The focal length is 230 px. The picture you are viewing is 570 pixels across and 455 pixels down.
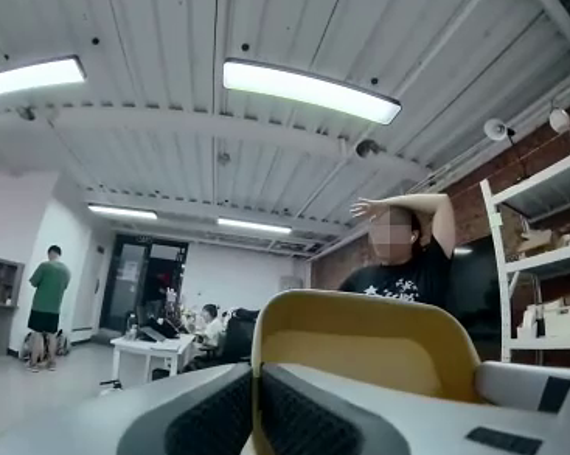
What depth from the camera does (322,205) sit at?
3842mm

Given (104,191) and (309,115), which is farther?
(104,191)

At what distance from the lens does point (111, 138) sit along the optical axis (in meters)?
2.286

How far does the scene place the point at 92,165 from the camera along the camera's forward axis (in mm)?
2721

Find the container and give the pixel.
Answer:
(381, 343)

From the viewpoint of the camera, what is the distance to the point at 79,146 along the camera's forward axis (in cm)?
231.2

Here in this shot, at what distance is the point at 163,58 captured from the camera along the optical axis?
4.936 feet

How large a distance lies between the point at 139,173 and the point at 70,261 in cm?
216.0

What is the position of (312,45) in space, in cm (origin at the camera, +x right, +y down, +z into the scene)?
(23.0, -130.8, 149.1)

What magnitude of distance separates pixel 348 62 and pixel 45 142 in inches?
141.70

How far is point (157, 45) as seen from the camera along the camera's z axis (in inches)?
54.89

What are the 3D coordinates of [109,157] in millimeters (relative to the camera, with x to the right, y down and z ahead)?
(-2328, -1009, 2609)

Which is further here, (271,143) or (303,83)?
(271,143)

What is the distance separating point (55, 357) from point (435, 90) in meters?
5.316

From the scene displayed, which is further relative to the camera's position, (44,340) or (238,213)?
(238,213)

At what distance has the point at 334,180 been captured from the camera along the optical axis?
10.285 ft

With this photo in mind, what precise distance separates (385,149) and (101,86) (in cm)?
293.4

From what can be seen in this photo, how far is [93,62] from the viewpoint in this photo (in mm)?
1380
